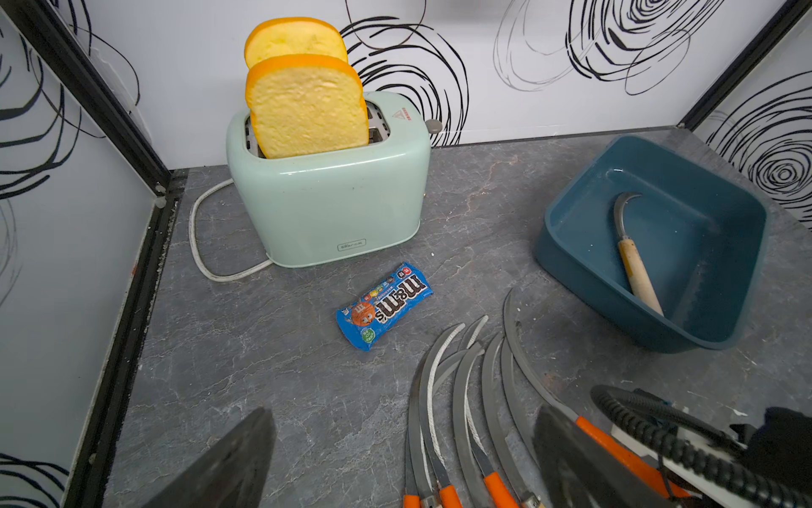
lateral and vertical gripper move to the orange-handled sickle at pixel column 500, row 487: 0.096 metres to the right; 0.230 metres down
lateral move to align with the toaster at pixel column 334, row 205: 0.077 metres to the left
range to the toaster: 0.317 metres
